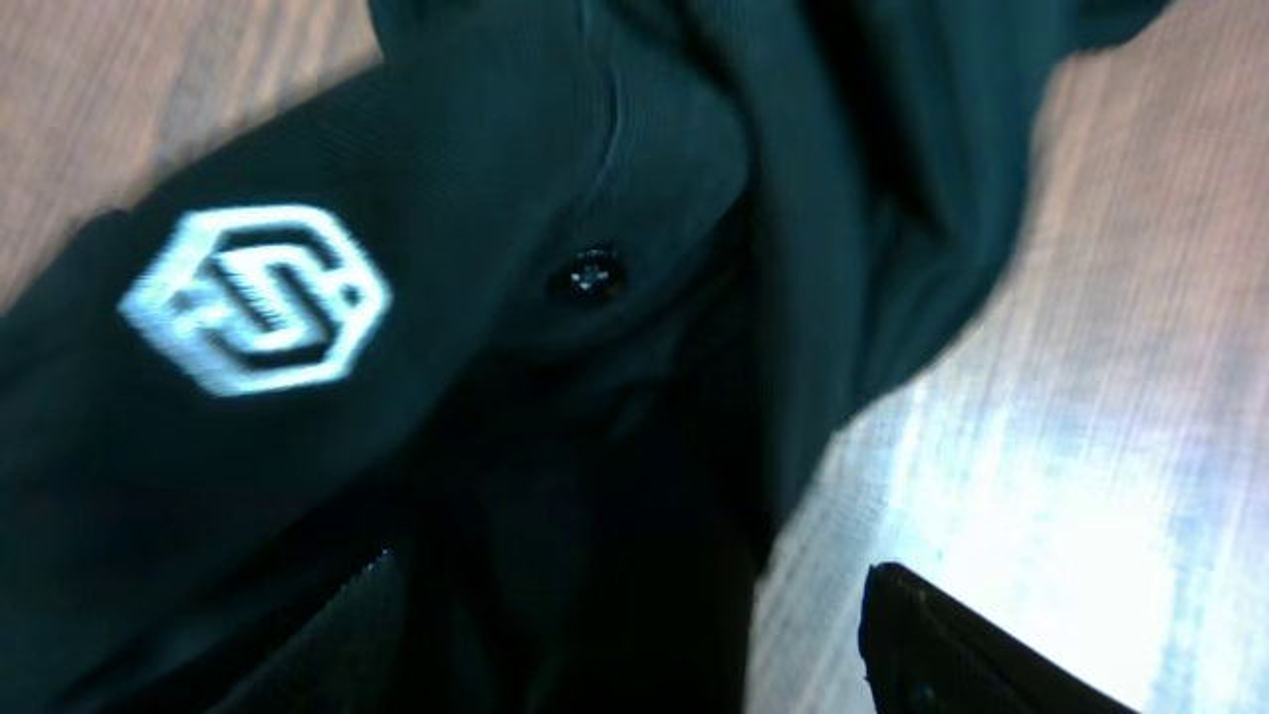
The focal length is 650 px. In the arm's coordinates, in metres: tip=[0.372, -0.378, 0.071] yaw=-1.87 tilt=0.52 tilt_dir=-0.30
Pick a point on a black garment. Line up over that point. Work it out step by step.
Black garment: at (552, 449)
Where the gripper would land: (631, 511)
Error right in the image ≈ -0.020 m
Error up in the image ≈ 0.016 m
Image right, in the arm's axes = (cos(yaw), sin(yaw)) = (cos(-1.87), sin(-1.87)) = (-0.295, -0.956)
Image up, in the arm's axes = (-sin(yaw), cos(yaw)) = (0.956, -0.295)
Move = error right × image right + error up × image up = -0.020 × (-0.295, -0.956) + 0.016 × (0.956, -0.295) = (0.021, 0.014) m
Target = tip + move = (0.372, -0.378) + (0.021, 0.014) = (0.393, -0.364) m
Length of the move = √(0.021² + 0.014²) = 0.025 m
Already lined up (within 0.02 m)? 0.025 ≥ 0.02, so no
